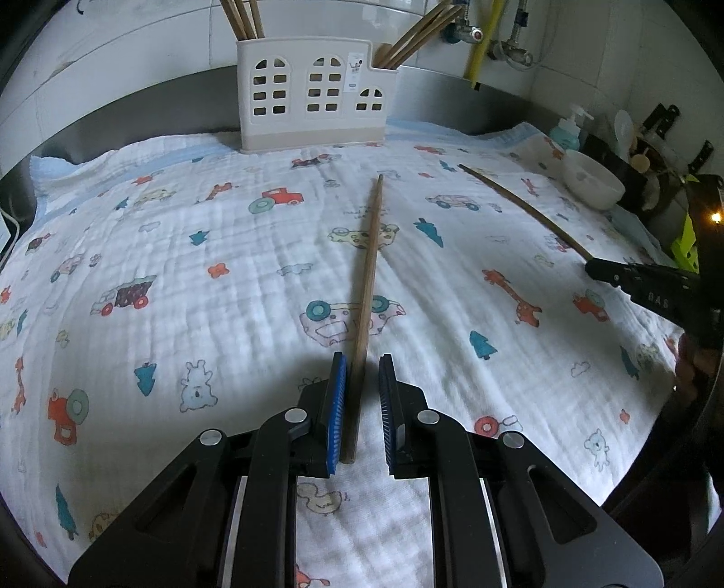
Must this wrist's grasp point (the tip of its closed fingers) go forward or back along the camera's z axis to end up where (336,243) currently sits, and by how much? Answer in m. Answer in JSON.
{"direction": "forward", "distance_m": 0.053}

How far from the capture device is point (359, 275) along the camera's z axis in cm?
16.6

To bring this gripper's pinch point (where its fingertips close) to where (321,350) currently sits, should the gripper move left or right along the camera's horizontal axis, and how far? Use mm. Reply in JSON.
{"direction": "left", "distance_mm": 21}

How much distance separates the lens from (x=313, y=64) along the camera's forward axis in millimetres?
221

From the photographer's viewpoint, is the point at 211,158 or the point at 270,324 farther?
the point at 211,158

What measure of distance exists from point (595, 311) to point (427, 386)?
0.170 metres

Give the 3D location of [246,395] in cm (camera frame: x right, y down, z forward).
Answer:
(-5.3, 4.6, 11.1)

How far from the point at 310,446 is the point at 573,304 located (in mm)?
209

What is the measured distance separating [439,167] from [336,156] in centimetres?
12.0

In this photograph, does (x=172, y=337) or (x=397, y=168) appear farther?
(x=397, y=168)

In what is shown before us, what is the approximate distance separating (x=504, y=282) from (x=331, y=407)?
149mm

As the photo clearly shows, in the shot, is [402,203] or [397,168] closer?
[402,203]

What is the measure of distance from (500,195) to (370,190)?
0.156 m

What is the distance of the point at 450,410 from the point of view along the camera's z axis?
116mm

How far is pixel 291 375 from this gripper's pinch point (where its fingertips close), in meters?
0.035

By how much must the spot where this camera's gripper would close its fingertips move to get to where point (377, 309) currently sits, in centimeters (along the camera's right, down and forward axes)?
(0.7, -2.6, 2.0)

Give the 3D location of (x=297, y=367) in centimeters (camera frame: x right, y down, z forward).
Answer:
(-3.1, 3.5, 12.3)

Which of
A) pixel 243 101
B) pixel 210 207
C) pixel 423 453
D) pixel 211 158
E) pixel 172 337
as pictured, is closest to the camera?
pixel 423 453

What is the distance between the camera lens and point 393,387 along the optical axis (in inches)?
3.79

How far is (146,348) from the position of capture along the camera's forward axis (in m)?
0.115

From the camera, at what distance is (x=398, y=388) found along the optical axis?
9.6 cm

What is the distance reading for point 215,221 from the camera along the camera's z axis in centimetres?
18.8

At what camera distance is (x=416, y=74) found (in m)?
0.349

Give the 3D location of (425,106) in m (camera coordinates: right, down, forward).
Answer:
(0.106, -0.325, 0.400)

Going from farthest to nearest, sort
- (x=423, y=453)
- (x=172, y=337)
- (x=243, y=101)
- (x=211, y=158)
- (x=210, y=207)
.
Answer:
(x=211, y=158) > (x=243, y=101) > (x=210, y=207) > (x=172, y=337) > (x=423, y=453)

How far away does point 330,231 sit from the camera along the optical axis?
0.191 meters

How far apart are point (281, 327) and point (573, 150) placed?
534mm
